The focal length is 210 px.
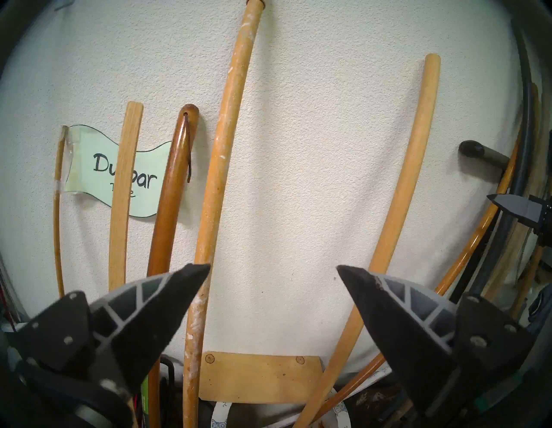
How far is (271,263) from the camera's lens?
46.5 cm

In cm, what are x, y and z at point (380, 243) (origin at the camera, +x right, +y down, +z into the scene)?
(18.3, 5.3, 35.0)

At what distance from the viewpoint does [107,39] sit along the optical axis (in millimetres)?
265

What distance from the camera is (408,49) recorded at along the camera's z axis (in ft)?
1.04

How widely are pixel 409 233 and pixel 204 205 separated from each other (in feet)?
1.53

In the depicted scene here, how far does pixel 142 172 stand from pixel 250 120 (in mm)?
211

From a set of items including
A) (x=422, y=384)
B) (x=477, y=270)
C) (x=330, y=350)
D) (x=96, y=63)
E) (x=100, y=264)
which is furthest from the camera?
(x=330, y=350)

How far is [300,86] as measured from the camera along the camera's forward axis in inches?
13.15

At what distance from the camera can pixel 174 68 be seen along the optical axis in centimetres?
30.3

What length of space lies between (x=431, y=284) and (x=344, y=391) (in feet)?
1.26

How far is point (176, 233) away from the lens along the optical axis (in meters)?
0.42

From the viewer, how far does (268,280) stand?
1.586 feet

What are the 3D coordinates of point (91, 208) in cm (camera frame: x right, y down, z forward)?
(-37.3, -0.9, 37.7)

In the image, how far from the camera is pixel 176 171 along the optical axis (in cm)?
29.7

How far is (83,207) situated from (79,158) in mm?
105

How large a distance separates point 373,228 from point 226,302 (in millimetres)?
388

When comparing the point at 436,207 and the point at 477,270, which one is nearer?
the point at 436,207

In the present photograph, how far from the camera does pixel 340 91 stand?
34.2 cm

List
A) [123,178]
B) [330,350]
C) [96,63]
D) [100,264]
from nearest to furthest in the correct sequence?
[123,178] < [96,63] < [100,264] < [330,350]

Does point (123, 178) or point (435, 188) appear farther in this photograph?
point (435, 188)

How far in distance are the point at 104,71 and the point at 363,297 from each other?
475mm

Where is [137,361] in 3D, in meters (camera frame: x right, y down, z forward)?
(-0.048, 0.052, 0.062)

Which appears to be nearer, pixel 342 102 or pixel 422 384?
pixel 422 384
